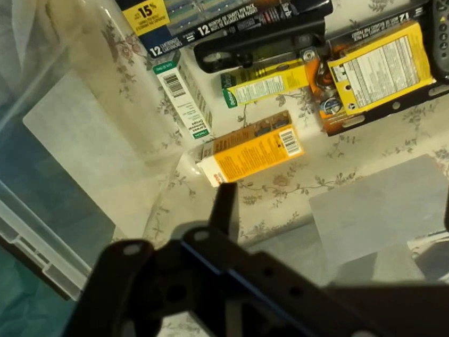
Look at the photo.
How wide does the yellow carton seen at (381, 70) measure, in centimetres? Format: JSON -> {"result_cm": 11.1}
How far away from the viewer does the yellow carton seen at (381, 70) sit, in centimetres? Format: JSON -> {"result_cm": 46.9}
